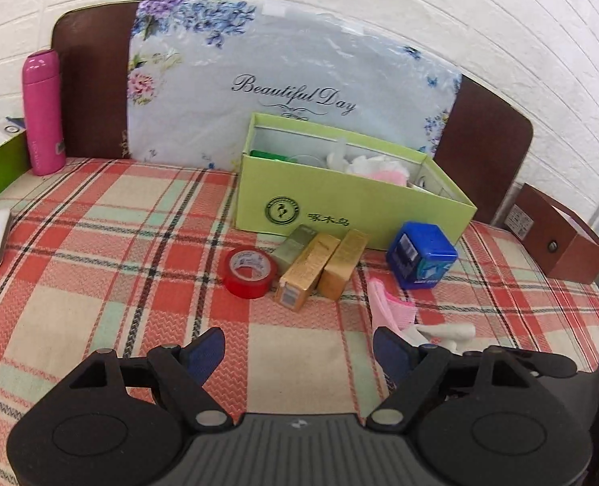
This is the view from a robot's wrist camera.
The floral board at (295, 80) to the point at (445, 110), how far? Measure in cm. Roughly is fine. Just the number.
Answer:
23
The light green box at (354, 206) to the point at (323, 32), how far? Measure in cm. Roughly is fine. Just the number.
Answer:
24
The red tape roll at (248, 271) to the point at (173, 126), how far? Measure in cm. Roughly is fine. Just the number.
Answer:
27
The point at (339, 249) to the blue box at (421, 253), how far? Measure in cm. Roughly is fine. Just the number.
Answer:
8
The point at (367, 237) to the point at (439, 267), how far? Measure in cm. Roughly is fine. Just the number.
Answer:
8
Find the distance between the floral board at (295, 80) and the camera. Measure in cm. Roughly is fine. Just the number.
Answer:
36
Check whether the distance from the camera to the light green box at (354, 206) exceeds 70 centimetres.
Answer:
No.
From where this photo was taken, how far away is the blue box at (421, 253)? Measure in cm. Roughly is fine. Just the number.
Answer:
28
